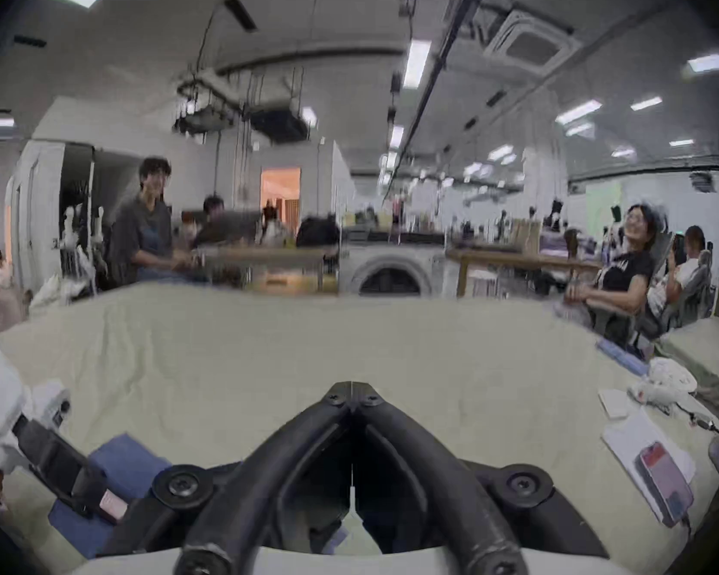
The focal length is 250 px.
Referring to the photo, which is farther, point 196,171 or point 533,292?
point 196,171

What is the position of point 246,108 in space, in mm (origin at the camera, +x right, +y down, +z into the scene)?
(-2455, -3901, 4040)

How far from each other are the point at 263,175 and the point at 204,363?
663.3 cm

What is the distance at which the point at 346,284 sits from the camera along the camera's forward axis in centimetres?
135.4

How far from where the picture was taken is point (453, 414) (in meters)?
0.34

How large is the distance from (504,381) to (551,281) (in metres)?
3.87

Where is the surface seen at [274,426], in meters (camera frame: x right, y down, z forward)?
(-0.118, 0.198, 0.299)

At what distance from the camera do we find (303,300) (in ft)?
3.10

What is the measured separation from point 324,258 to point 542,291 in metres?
3.64

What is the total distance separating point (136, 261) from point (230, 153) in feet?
17.43

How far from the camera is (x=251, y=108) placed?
4.01 metres

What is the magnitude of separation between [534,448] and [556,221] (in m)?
4.16

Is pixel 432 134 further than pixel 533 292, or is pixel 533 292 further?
pixel 432 134

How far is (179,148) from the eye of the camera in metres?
3.91

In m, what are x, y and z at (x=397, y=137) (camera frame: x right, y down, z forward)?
(1.105, -4.212, 6.038)

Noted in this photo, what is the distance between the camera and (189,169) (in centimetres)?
434.5

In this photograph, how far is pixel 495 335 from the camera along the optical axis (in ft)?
2.07

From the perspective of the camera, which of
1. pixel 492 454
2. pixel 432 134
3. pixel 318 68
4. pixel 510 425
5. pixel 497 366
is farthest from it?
pixel 432 134

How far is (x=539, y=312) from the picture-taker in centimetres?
81.8

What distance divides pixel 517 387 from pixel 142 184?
2.09 metres

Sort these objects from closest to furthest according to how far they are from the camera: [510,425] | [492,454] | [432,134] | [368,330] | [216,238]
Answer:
[492,454]
[510,425]
[368,330]
[216,238]
[432,134]

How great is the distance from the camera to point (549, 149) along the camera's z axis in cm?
439.4

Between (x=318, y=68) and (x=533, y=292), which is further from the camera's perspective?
(x=318, y=68)
